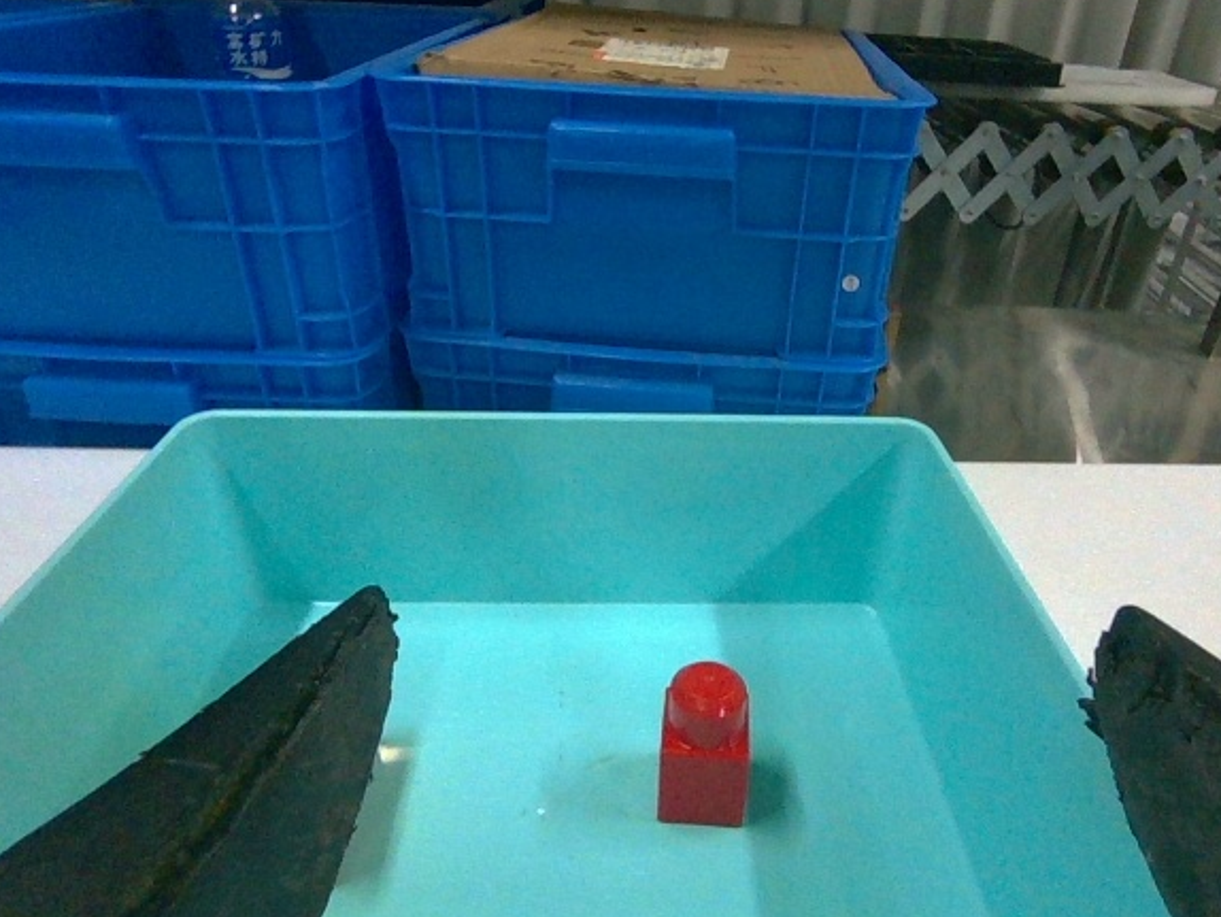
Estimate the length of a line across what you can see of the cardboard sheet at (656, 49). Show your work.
Physical span ≈ 29.4 cm
Edge pixels: (466, 39), (861, 60)
Apparent span = sqrt((861 - 466)^2 + (60 - 39)^2) = 396 px
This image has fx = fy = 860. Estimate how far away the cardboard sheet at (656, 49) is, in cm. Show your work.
Distance from the camera = focal length * physical span / apparent span = 860 * 29.4 / 396 = 63.8 cm
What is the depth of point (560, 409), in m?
0.55
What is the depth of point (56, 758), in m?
0.26
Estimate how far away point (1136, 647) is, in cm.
9.2
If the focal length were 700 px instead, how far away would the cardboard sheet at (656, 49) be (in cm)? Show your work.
Distance from the camera = focal length * physical span / apparent span = 700 * 29.4 / 396 = 52.0 cm
